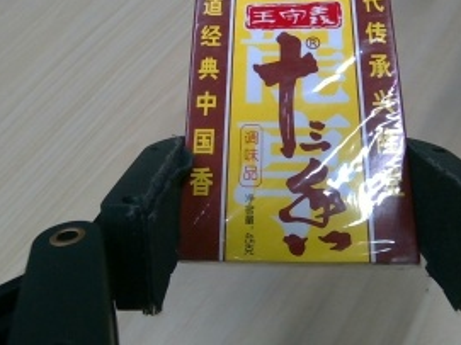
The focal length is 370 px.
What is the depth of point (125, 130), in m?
0.233
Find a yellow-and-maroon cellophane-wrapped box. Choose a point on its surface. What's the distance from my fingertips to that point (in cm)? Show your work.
Where the fingertips would meet: pixel (291, 165), depth: about 11.4 cm
Yellow-and-maroon cellophane-wrapped box: pixel (296, 192), depth: about 8.3 cm
Ahead = object depth - fingertip depth = 8.3 - 11.4 = -3.1 cm
Right of the fingertips: about -0.1 cm
Down from the fingertips: about 0.4 cm
Straight-line distance = sqrt(ahead^2 + right^2 + down^2) = sqrt((-3.1)^2 + (-0.1)^2 + 0.4^2) = 3.1 cm
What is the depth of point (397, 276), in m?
0.158
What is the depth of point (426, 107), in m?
0.194
